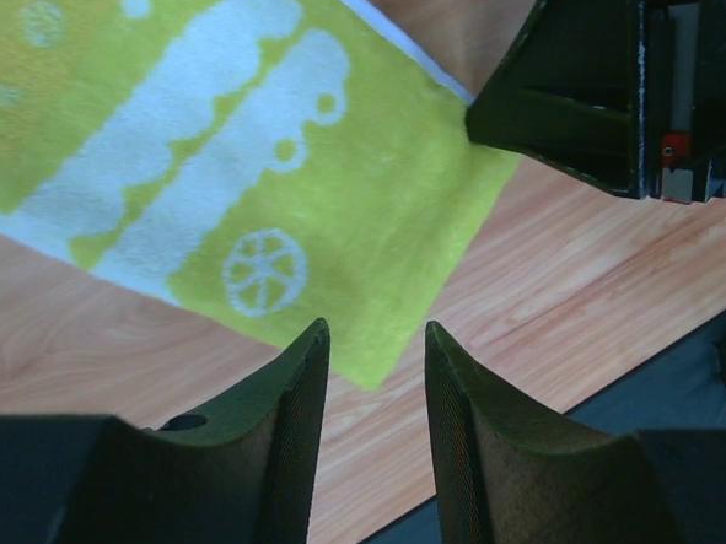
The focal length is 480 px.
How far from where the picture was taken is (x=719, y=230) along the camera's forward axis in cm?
25.2

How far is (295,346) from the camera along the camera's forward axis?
0.399 feet

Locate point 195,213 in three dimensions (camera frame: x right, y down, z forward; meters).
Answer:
(-0.058, -0.021, 0.169)

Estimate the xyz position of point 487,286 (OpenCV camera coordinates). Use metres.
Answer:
(0.059, 0.007, 0.224)

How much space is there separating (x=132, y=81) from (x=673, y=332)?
293mm

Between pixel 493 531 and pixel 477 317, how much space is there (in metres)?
0.170

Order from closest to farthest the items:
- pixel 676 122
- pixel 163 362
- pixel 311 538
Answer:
pixel 676 122
pixel 163 362
pixel 311 538

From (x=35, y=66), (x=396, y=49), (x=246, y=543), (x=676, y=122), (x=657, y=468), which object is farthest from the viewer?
(x=396, y=49)

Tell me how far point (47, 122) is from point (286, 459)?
13.5cm

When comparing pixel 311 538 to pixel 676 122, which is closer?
pixel 676 122

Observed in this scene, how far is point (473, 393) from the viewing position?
0.089 metres

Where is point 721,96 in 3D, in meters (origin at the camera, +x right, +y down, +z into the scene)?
(0.074, -0.036, 0.095)

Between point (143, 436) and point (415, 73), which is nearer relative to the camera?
point (143, 436)

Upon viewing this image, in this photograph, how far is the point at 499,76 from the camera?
161 millimetres

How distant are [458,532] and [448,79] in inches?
6.22

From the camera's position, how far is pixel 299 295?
190 mm

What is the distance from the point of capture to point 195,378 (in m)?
0.201

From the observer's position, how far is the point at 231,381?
0.206 meters

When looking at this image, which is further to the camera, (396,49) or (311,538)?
(311,538)

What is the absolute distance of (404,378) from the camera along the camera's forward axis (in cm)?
22.9

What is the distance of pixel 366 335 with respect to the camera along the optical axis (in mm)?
207

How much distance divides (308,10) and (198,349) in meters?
0.134

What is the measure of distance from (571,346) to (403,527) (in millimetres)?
133
